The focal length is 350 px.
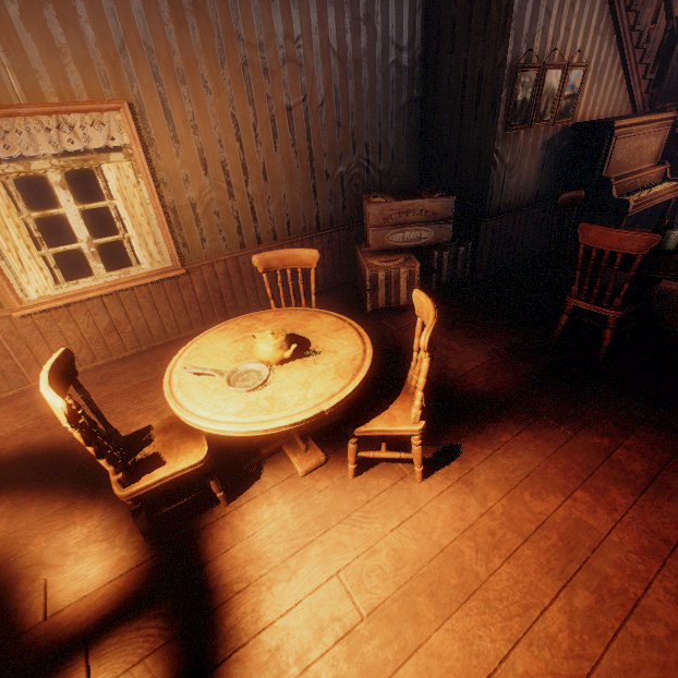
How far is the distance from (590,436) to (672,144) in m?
6.36

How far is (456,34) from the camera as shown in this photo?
4216 mm

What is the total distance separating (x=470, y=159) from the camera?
4.64 m

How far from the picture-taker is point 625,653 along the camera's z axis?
5.20 ft

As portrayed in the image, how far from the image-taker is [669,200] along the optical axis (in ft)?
18.7

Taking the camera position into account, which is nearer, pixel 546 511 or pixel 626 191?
pixel 546 511

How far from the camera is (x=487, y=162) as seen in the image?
446cm

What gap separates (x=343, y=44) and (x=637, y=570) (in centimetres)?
539

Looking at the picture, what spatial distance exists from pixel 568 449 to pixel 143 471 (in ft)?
9.29

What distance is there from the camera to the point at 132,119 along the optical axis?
323cm

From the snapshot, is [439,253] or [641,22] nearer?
[439,253]

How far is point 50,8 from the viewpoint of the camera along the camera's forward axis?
2752mm

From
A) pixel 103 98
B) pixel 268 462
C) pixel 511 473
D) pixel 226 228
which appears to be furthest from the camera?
pixel 226 228

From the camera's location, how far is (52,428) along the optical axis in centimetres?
314

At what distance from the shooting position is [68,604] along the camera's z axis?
6.34 ft

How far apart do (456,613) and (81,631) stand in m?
1.94

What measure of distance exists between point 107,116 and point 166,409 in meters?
2.71

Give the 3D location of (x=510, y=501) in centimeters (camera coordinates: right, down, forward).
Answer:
(109, 104, 223)

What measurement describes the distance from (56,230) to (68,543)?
321 inches

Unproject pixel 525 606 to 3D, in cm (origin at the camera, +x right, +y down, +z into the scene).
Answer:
(94, 135, 176)

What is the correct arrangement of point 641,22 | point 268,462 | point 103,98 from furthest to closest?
point 641,22 > point 103,98 > point 268,462

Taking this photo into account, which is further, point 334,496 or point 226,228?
point 226,228

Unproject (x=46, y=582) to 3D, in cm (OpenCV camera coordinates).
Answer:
(-171, 142, 204)
